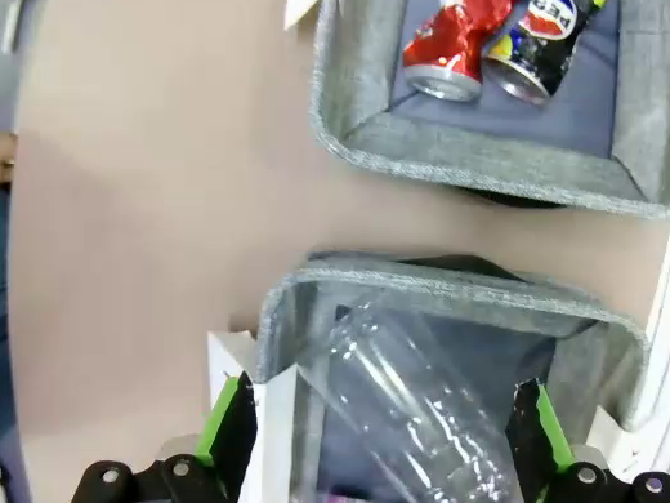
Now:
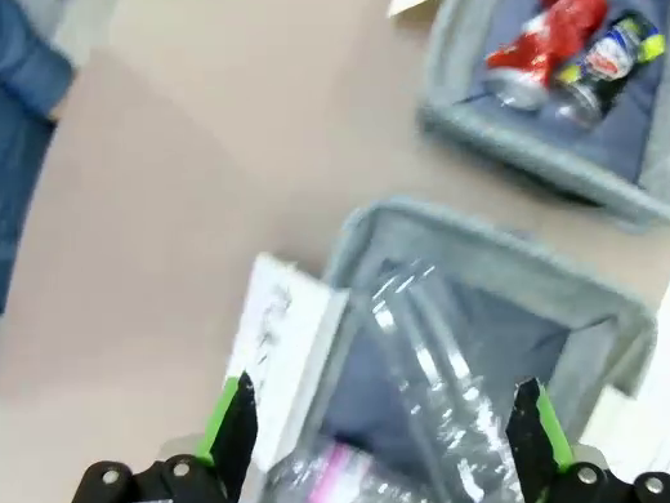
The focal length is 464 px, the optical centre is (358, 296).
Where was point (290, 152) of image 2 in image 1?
[217, 211]
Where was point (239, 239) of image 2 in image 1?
[190, 310]
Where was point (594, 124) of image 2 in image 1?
[545, 100]
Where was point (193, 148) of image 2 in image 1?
[125, 227]
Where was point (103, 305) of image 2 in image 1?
[88, 393]
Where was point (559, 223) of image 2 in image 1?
[524, 225]
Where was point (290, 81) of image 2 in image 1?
[199, 133]
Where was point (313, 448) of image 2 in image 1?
[309, 500]
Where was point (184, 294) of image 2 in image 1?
[156, 372]
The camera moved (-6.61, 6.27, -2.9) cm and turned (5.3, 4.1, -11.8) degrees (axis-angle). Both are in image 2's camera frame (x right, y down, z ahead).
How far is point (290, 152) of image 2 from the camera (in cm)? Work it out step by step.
Match in image 1: (217, 211)
Lens distortion: small
Without the rotation = (217, 211) rotated by (-5.3, -4.1, 11.8) degrees = (199, 223)
Parallax in x = 199 − 290 = -91 px
Pixels from centre = 199 − 358 = -159 px
Depth = (focal length × move right − pixels from centre × move ahead) ÷ parallax = (464 × (-6.61) − (-159) × (-2.9)) ÷ (-91) = (-3067.04 − 461.1) ÷ (-91) = -3528.14 ÷ (-91) = 38.8 cm
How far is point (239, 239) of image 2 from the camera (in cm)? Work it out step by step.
Match in image 1: (190, 310)
Lens distortion: too large to triangulate
Estimated depth ≈ 38.5 cm
